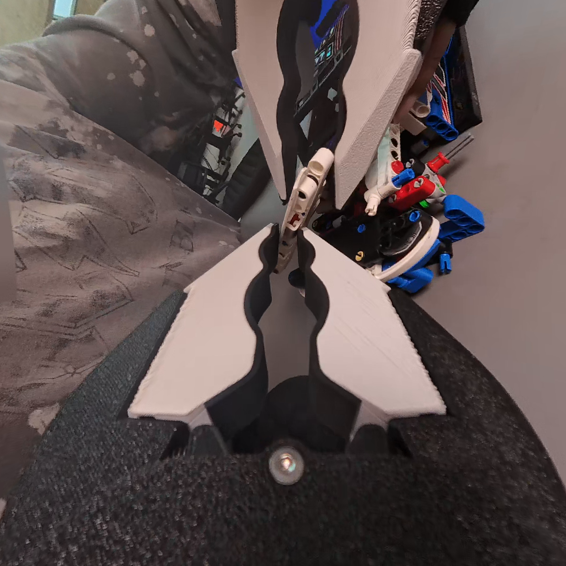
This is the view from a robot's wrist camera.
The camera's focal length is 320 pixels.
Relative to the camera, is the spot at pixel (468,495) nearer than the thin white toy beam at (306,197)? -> Yes.
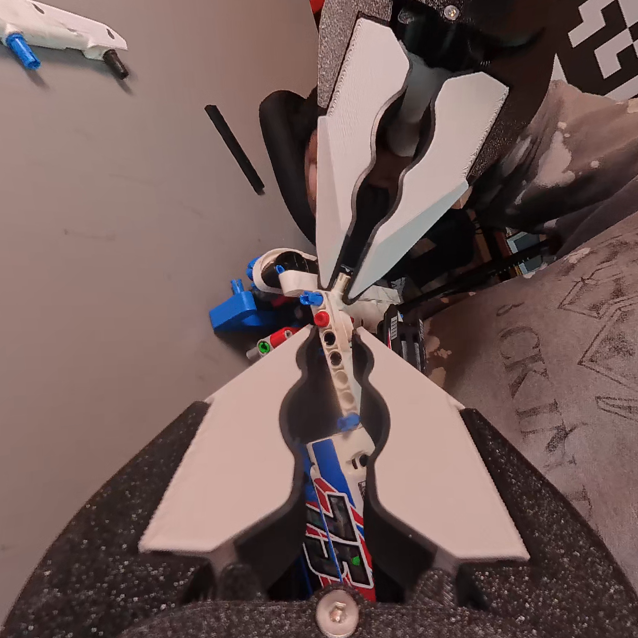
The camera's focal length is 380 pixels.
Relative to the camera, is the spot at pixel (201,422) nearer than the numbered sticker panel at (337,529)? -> Yes.
